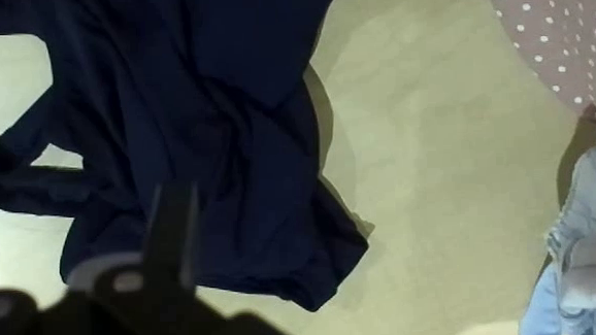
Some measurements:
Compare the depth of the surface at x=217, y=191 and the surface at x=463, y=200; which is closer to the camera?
surface at x=217, y=191
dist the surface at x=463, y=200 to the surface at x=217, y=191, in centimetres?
18.8
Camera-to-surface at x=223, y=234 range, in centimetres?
46.4
